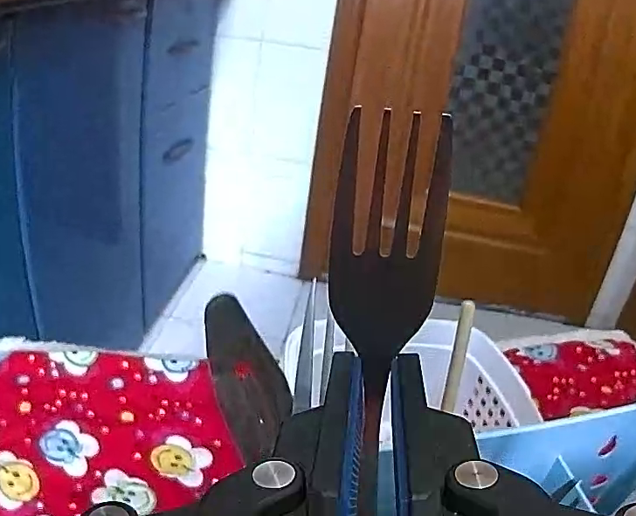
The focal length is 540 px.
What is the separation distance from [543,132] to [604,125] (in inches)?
6.55

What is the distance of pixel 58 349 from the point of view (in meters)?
0.36

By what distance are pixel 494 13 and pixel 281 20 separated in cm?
51.4

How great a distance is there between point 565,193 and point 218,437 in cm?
123.5

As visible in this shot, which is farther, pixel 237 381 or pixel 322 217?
pixel 322 217

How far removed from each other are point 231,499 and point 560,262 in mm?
1485

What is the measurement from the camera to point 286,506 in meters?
0.08

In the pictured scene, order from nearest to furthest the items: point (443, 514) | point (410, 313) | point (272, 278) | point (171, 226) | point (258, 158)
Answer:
1. point (443, 514)
2. point (410, 313)
3. point (171, 226)
4. point (258, 158)
5. point (272, 278)

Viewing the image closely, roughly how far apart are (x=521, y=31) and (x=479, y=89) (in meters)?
0.18

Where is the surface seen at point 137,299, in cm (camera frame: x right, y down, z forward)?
(-39.3, 9.3, 112.9)

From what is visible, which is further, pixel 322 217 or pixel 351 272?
pixel 322 217

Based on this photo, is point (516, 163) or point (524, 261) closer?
point (516, 163)

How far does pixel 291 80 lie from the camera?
1.29 m

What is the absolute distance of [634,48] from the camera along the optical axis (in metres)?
1.09

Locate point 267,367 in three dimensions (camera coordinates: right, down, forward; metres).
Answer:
(-0.014, 0.030, 0.145)

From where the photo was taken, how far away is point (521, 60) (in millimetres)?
1177

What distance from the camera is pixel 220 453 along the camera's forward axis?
0.32 m

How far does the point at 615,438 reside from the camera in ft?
0.67

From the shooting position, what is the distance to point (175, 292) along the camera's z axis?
4.537ft

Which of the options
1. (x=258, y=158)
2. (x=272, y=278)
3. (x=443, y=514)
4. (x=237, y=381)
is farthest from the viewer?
(x=272, y=278)

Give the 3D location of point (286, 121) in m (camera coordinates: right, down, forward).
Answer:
(-0.085, -0.344, 1.344)

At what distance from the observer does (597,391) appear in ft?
1.28

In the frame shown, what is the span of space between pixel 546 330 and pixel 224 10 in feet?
4.03
